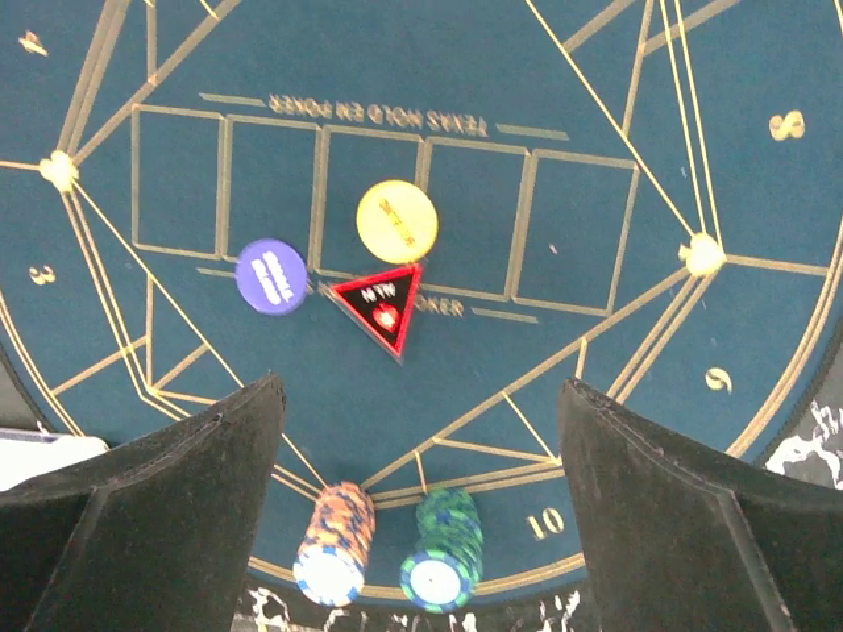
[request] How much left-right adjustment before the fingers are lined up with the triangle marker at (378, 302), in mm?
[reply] About 26 mm left, I think.
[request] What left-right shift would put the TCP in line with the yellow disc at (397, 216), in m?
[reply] Roughly 0.014 m left.
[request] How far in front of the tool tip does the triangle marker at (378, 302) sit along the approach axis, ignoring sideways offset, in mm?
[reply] Around 138 mm to go.
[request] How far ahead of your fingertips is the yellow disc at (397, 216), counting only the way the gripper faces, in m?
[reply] 0.171 m ahead.
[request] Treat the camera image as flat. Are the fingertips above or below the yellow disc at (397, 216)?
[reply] The fingertips appear below the yellow disc at (397, 216) in the camera image.
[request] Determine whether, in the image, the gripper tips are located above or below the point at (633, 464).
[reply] The gripper tips appear above the point at (633, 464) in the image.
